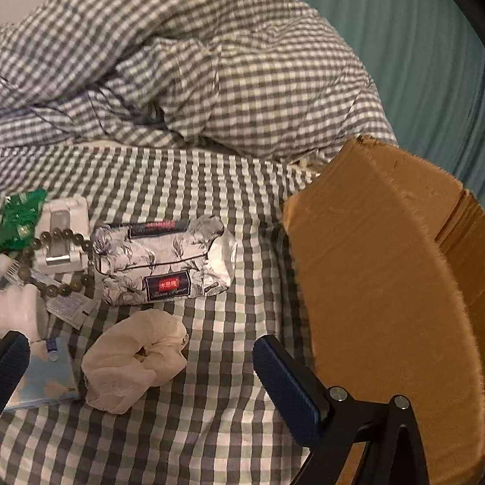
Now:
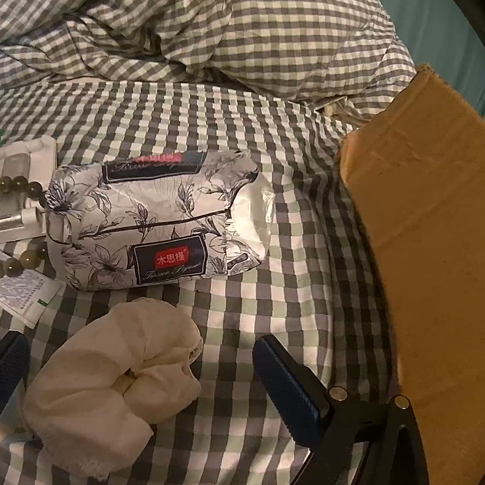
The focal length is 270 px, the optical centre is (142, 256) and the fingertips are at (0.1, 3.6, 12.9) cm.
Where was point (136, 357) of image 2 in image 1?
[147, 340]
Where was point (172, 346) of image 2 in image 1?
[169, 335]
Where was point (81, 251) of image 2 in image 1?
[114, 279]
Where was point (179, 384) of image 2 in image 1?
[173, 358]
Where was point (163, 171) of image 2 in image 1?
[164, 231]
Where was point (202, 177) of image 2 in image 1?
[189, 233]
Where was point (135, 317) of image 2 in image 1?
[147, 318]
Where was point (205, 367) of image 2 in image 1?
[191, 354]
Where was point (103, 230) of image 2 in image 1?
[128, 267]
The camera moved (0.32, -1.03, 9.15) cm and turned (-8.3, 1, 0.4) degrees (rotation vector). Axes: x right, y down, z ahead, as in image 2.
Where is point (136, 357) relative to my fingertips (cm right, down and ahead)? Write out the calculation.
Same point in image 1: (147, 340)
Lens distortion: small
Without the rotation = (147, 340) rotated by (8.3, -1, -0.4) degrees = (143, 299)
Parallax in y = 299 - 357 = -58 px
Pixels from centre = 299 - 256 = 43 px
Depth = (focal length * move down - pixels from centre * move ahead) / parallax = (270 * (-1.03) - 43 * 9.15) / (-58) = (-278.1 - 393.45) / (-58) = -671.55 / (-58) = 11.6 cm
Right of the camera ~ -0.3 cm
Down from the camera ~ 4.5 cm
From the fingertips = (right, down, depth) - fingertips = (-0.3, 4.5, 11.6) - (0.1, 3.6, 12.9) = (-0.4, 0.9, -1.3) cm
Between the fingers? yes
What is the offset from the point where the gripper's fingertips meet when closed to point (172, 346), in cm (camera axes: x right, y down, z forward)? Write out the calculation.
Same point in image 1: (169, 335)
Lens distortion: small
Without the rotation = (169, 335) rotated by (8.3, -1, -0.4) degrees = (164, 294)
Parallax in y = 294 - 346 = -52 px
Pixels from centre = 294 - 256 = 38 px
Depth = (focal length * move down - pixels from centre * move ahead) / parallax = (270 * (-1.03) - 38 * 9.15) / (-52) = (-278.1 - 347.7) / (-52) = -625.8 / (-52) = 12.0 cm
Right of the camera = (x - centre x) * depth / focal length = (172 - 142) * 12.0 / 270 = 1.3 cm
Down from the camera = (y - centre y) * depth / focal length = (346 - 256) * 12.0 / 270 = 4.0 cm
From the fingertips = (right, down, depth) - fingertips = (1.3, 4.0, 12.0) - (0.1, 3.6, 12.9) = (1.2, 0.4, -0.9) cm
Between the fingers? yes
